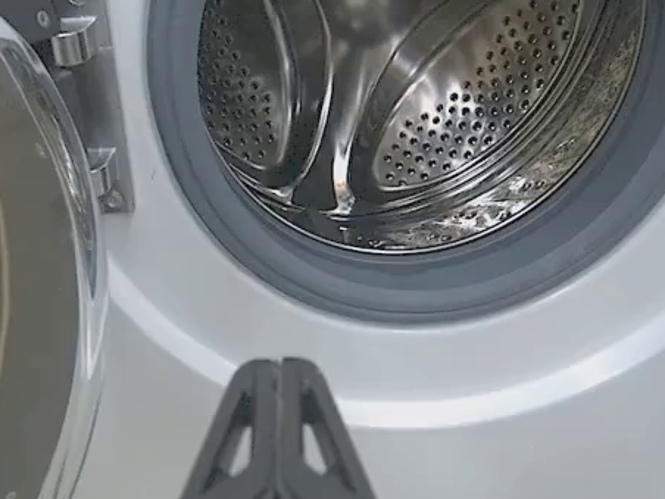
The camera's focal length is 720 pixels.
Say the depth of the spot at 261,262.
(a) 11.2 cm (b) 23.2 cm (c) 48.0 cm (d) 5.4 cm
(c)
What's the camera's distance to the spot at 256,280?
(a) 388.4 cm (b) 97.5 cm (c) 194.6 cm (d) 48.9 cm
(d)
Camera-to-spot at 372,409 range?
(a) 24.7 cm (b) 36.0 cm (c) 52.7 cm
(c)
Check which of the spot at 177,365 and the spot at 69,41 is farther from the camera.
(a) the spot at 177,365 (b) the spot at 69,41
(a)
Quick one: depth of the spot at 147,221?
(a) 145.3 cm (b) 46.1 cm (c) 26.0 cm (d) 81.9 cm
(b)
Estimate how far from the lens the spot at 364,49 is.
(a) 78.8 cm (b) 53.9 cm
(a)
